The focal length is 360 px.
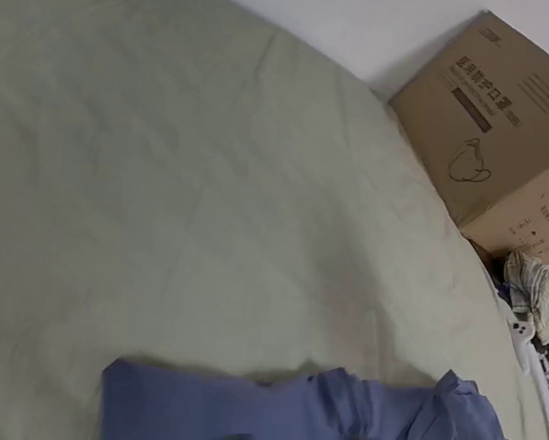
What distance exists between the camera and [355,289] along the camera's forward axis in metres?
0.388

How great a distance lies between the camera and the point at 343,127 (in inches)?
27.42

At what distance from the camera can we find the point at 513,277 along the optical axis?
80.5cm

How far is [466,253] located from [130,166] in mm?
729

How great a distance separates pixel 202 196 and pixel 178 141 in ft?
0.250

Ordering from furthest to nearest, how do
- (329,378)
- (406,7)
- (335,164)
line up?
1. (406,7)
2. (335,164)
3. (329,378)

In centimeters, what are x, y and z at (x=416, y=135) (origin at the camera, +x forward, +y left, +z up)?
(103.8, -43.4, 27.6)

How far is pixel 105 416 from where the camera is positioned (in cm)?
16.2

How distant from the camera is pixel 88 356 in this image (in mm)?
188

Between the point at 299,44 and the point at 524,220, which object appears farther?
the point at 299,44

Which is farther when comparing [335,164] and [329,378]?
[335,164]

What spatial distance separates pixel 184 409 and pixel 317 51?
1.041 metres

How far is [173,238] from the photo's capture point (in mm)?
284

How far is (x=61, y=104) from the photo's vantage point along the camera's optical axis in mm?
301

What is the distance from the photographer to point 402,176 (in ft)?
2.449

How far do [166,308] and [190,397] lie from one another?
0.069 metres

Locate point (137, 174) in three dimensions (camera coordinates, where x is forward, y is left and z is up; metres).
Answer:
(0.304, 0.121, 0.044)

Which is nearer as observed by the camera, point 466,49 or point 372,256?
point 372,256

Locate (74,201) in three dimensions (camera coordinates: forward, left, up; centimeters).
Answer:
(24.9, 15.3, 1.9)

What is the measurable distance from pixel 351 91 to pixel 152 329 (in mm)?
875

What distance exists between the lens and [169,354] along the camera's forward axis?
0.722ft

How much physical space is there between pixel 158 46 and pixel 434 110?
0.850 m

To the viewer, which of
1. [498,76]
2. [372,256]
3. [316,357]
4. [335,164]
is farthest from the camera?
[498,76]
